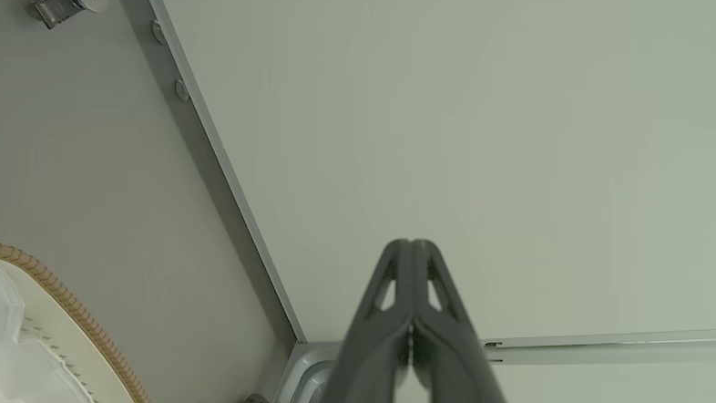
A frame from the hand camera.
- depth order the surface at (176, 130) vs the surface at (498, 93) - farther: surface at (176, 130)
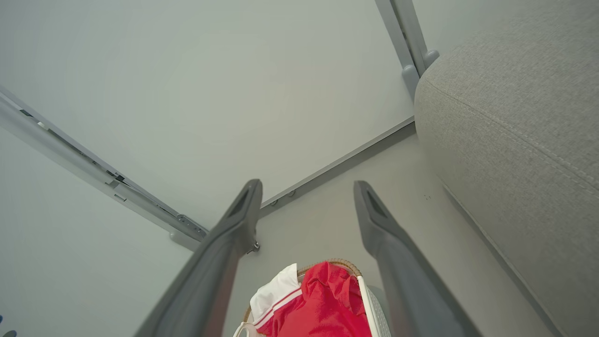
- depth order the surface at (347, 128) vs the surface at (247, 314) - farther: surface at (347, 128)
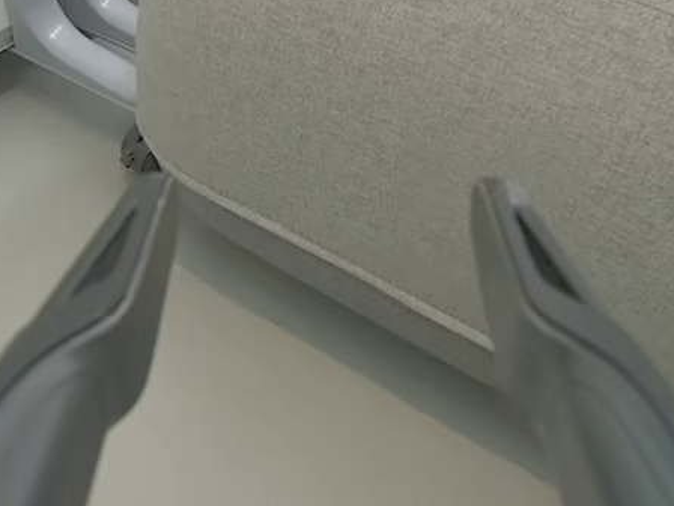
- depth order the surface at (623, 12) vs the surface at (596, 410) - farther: surface at (623, 12)
